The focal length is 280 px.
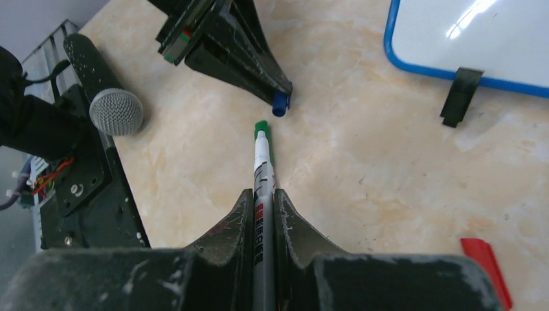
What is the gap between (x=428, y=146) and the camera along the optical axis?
0.617 feet

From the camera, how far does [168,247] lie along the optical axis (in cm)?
24.5

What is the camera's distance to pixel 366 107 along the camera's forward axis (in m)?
0.217

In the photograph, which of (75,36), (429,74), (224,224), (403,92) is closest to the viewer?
(224,224)

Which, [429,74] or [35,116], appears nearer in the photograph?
[429,74]

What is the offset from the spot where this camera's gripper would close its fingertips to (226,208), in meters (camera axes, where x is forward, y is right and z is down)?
(0.086, -0.036, 0.023)

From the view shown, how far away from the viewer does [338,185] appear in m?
0.204

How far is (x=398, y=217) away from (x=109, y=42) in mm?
470

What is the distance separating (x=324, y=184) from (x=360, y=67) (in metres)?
0.104

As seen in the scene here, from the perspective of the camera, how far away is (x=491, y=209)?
162mm

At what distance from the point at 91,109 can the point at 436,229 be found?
0.322m

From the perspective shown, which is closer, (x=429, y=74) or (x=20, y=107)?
(x=429, y=74)

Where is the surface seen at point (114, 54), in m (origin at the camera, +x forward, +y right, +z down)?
(0.408, -0.234, -0.152)

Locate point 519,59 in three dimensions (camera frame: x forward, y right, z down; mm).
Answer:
(155, 137, -55)

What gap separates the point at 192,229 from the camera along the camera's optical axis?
0.791ft

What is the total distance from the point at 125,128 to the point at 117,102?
0.093 ft

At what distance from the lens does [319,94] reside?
23.9cm

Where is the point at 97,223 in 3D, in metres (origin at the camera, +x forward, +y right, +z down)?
(0.290, -0.185, 0.069)

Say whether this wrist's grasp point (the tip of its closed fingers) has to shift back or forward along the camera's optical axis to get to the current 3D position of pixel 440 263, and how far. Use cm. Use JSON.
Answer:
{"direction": "back", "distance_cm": 11.4}

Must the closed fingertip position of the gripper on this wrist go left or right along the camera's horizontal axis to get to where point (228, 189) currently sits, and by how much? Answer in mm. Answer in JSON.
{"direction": "left", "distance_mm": 35}

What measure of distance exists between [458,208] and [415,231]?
0.028m

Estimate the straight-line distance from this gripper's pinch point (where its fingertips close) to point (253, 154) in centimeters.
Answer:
9.8

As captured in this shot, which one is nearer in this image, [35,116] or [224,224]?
[224,224]

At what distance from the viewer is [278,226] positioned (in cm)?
9.6

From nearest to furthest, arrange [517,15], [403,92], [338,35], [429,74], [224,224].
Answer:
[224,224] < [517,15] < [429,74] < [403,92] < [338,35]

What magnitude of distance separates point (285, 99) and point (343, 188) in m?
0.083

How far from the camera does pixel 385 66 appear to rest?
223mm
